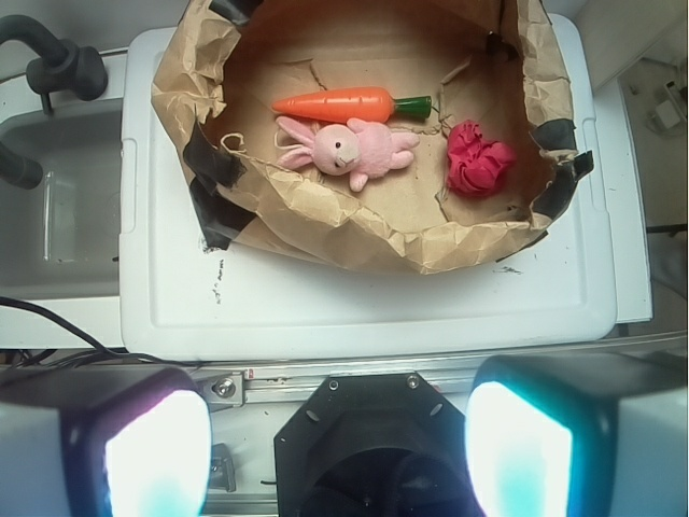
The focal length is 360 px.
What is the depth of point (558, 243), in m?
0.304
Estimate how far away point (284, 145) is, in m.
0.307
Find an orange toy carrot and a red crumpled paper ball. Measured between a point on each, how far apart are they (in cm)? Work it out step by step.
Orange toy carrot: at (339, 103), depth: about 29.1 cm
Red crumpled paper ball: at (476, 158), depth: about 27.3 cm
Difference in the image plane: about 11.7 cm
Depth difference = 29.1 - 27.3 = 1.8 cm
Straight-line distance = sqrt(difference in the image plane^2 + depth difference^2) = sqrt(11.7^2 + 1.8^2) = 11.8 cm
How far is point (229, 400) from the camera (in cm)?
31.1
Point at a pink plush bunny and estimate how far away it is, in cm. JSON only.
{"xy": [347, 148], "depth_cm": 28.0}
